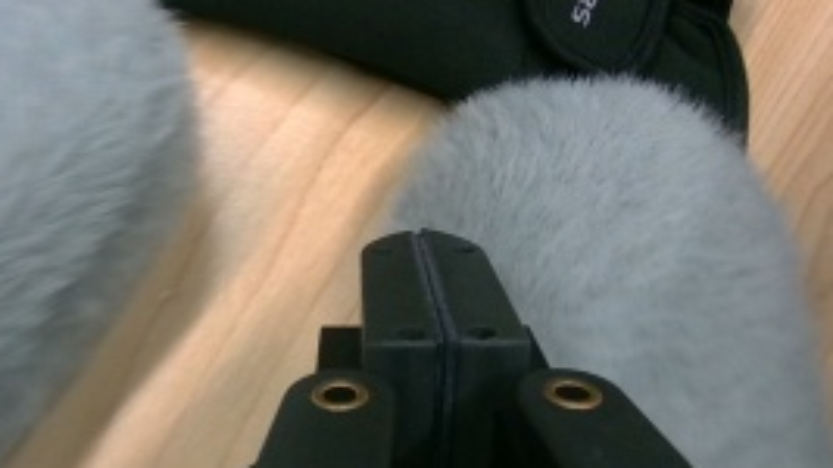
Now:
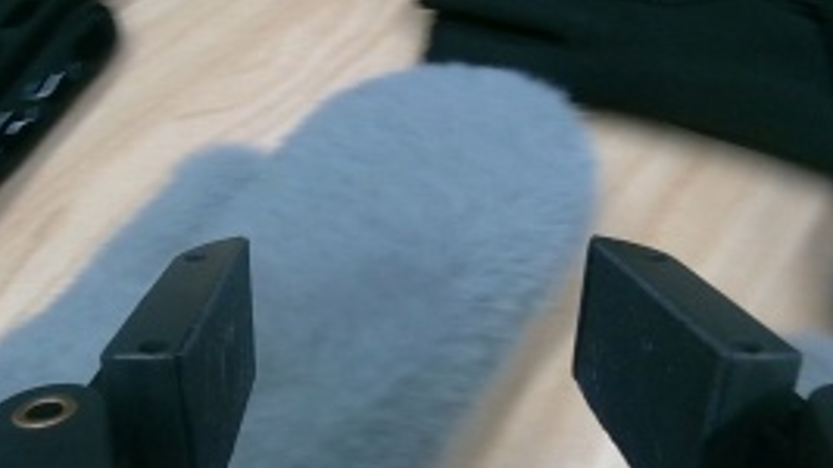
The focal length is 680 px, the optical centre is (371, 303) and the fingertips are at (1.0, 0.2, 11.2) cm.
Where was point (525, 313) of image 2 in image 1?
[61, 320]
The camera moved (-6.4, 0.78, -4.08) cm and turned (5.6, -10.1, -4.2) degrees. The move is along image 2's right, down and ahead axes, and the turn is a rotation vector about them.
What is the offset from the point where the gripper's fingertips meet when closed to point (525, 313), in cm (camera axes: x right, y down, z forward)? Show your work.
In image 1: (61, 320)
Lens distortion: small
With the camera's turn undone = (61, 320) rotated by (-5.6, 10.1, 4.2) degrees = (192, 367)
Parallax in x = 192 - 525 = -333 px
Pixels from centre = 192 - 371 = -179 px
Depth = (focal length × move right - pixels from centre × move ahead) / parallax = (680 × (-6.4) - (-179) × (-4.08)) / (-333) = (-4352 - 730.32) / (-333) = -5082.32 / (-333) = 15.3 cm
Right of the camera = (x - centre x) × depth / focal length = (525 - 371) × 15.3 / 680 = 3.5 cm
Down from the camera = (y - centre y) × depth / focal length = (313 - 303) × 15.3 / 680 = 0.2 cm
Offset = (right, down, depth) - fingertips = (3.5, 0.2, 15.3) - (1.0, 0.2, 11.2) = (2.5, 0.0, 4.1) cm
Between the fingers? no
